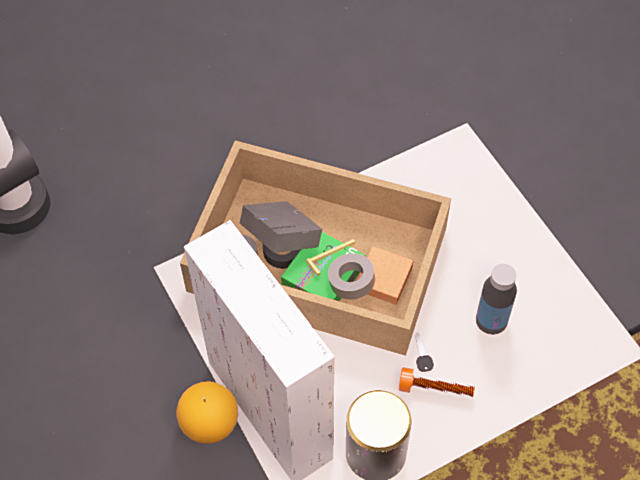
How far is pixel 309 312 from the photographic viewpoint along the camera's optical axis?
4.644 ft

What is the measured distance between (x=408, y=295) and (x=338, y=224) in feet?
0.466

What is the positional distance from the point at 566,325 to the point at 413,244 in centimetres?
22.7

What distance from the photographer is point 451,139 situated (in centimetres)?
160.6

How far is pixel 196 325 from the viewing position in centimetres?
145.6

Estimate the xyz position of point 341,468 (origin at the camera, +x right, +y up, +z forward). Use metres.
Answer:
(0.026, -0.274, 1.355)

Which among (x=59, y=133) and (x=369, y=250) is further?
(x=59, y=133)

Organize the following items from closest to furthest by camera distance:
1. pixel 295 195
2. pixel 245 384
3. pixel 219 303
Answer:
pixel 219 303, pixel 245 384, pixel 295 195

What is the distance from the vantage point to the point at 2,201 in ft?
4.897

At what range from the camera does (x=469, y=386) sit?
54.64 inches

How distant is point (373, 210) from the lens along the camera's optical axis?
153.1 centimetres

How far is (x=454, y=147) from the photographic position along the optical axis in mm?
1599

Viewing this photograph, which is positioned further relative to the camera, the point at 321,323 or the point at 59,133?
the point at 59,133

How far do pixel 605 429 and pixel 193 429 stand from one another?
1.151m

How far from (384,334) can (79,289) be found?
16.14 inches

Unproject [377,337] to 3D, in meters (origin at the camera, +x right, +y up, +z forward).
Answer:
(0.072, -0.122, 1.413)

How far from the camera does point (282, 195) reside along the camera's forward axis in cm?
155.5
